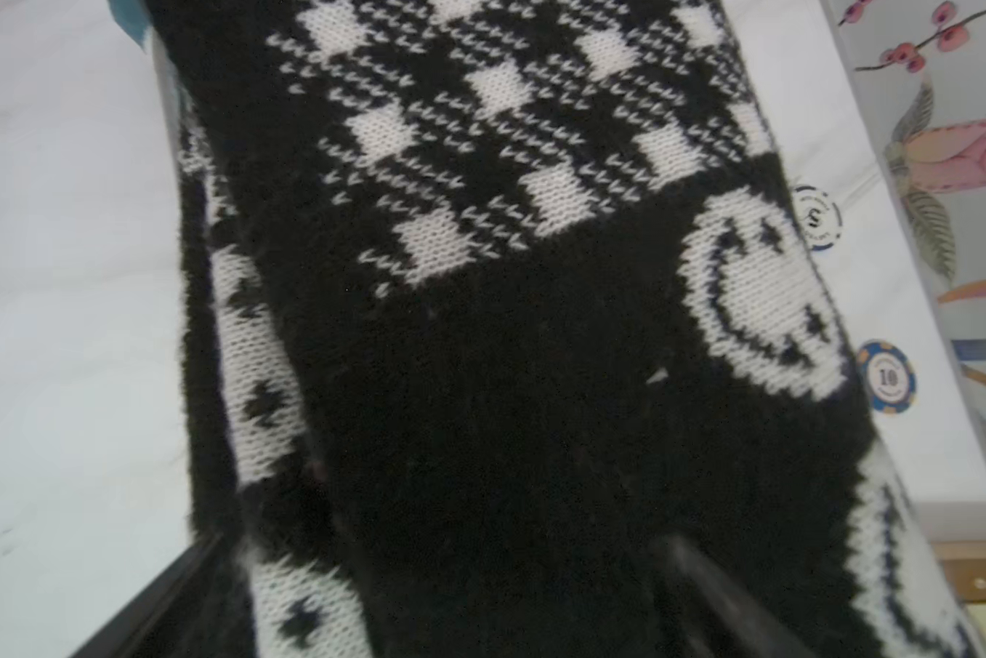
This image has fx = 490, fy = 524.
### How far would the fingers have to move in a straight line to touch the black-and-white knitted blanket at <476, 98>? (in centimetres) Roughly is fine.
12 centimetres.

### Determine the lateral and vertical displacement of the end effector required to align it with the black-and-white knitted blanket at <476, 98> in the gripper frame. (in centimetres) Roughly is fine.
Right by 1 centimetre and up by 7 centimetres.

